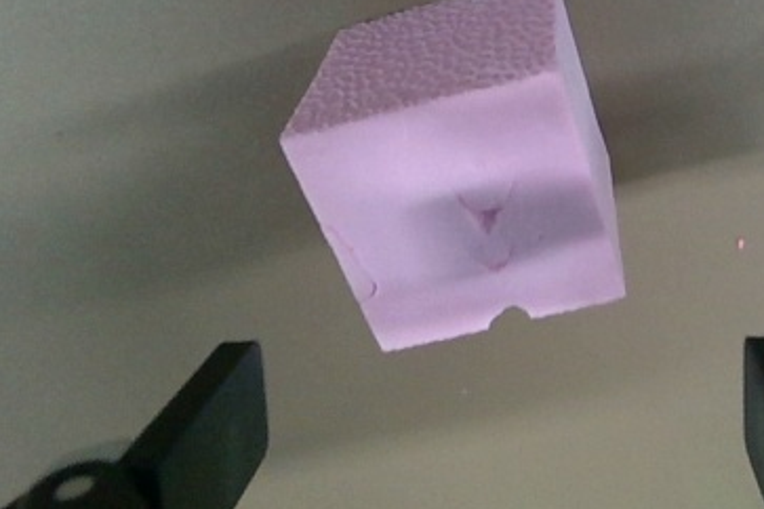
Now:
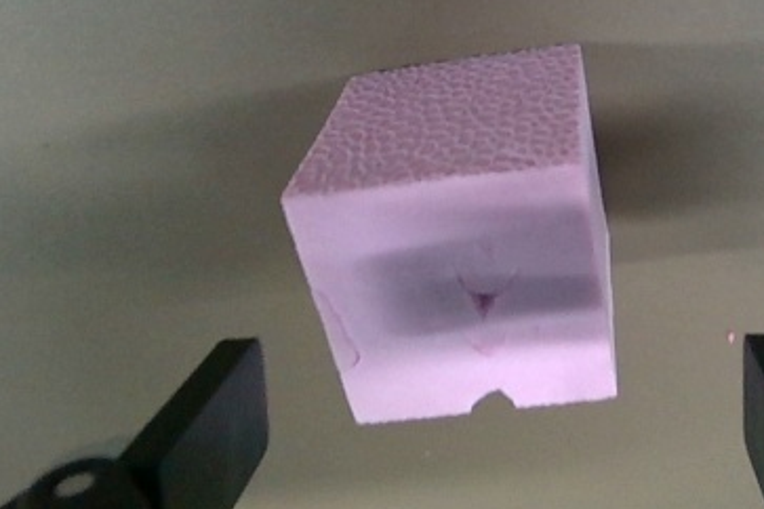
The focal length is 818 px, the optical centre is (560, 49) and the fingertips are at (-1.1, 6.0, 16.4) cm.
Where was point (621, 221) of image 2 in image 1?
[619, 141]
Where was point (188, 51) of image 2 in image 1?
[181, 25]
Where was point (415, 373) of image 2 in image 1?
[432, 297]
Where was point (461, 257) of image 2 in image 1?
[458, 177]
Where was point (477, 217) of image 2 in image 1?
[468, 135]
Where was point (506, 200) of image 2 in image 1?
[493, 115]
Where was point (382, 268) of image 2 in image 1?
[384, 196]
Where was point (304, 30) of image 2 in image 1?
out of view
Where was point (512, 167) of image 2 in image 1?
[494, 82]
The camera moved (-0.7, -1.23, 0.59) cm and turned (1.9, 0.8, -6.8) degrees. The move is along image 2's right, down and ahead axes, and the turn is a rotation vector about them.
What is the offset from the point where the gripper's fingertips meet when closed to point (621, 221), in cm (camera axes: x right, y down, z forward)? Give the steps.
Match in image 1: (619, 141)
Lens distortion: small
With the camera's turn undone = (619, 141) rotated by (-1.9, -0.8, 6.8) degrees = (595, 174)
Shift in y = 174 - 221 = -47 px
Pixels from centre = 174 - 49 = 125 px
Depth = (focal length * move down - pixels from centre * move ahead) / shift = (818 * (-1.23) - 125 * 0.59) / (-47) = (-1006.14 - 73.75) / (-47) = -1079.89 / (-47) = 23.0 cm
Right of the camera = (x - centre x) * depth / focal length = (621 - 560) * 23.0 / 818 = 1.7 cm
Down from the camera = (y - centre y) * depth / focal length = (221 - 49) * 23.0 / 818 = 4.8 cm
Offset = (right, down, depth) - fingertips = (1.7, 4.8, 23.0) - (-1.1, 6.0, 16.4) = (2.8, -1.2, 6.6) cm
Between the fingers? no
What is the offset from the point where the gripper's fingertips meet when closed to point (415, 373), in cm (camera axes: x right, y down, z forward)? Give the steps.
Match in image 1: (432, 297)
Lens distortion: small
With the camera's turn undone = (432, 297) rotated by (-1.9, -0.8, 6.8) degrees = (388, 310)
Shift in y = 310 - 373 = -63 px
Pixels from centre = 310 - 49 = 261 px
Depth = (focal length * move down - pixels from centre * move ahead) / shift = (818 * (-1.23) - 261 * 0.59) / (-63) = (-1006.14 - 153.99) / (-63) = -1160.13 / (-63) = 18.4 cm
Right of the camera = (x - centre x) * depth / focal length = (415 - 560) * 18.4 / 818 = -3.3 cm
Down from the camera = (y - centre y) * depth / focal length = (373 - 49) * 18.4 / 818 = 7.3 cm
Offset = (right, down, depth) - fingertips = (-3.3, 7.3, 18.4) - (-1.1, 6.0, 16.4) = (-2.2, 1.3, 2.0) cm
Between the fingers? no
